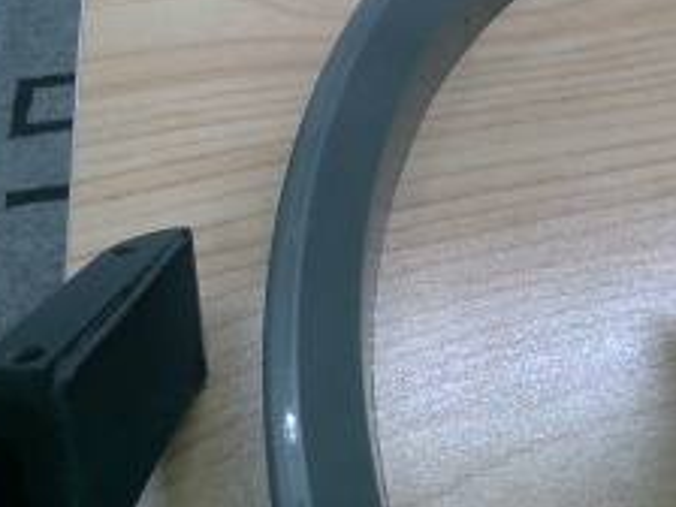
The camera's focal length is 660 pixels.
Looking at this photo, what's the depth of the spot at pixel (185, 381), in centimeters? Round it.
9
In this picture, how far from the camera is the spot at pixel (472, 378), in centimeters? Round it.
10
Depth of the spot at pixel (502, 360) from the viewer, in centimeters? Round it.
10
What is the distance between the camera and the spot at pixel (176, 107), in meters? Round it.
0.13
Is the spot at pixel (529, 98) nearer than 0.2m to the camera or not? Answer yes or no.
yes
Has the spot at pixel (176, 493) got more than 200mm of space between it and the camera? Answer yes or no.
no
